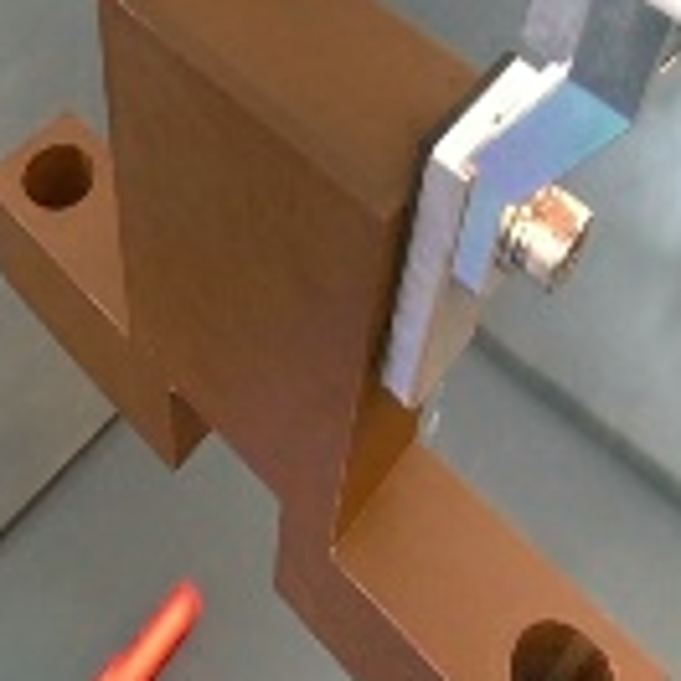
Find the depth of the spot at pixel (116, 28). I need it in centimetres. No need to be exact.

14 centimetres

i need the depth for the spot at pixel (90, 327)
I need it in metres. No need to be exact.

0.21 metres

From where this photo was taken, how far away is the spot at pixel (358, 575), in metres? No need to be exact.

0.17 metres

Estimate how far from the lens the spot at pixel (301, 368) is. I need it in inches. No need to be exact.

6 inches

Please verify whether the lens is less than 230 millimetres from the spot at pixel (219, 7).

yep

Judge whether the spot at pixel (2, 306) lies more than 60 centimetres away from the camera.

nope

